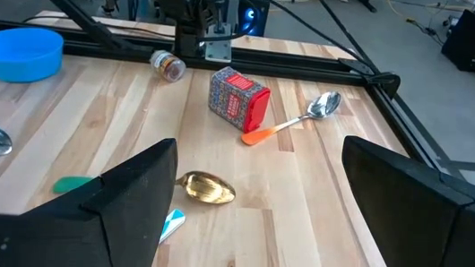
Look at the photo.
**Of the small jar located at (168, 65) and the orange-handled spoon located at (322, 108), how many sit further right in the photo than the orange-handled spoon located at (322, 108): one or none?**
None.

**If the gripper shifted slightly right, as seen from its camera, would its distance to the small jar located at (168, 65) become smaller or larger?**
Larger.

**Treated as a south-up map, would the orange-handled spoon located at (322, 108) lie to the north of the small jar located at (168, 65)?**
Yes.

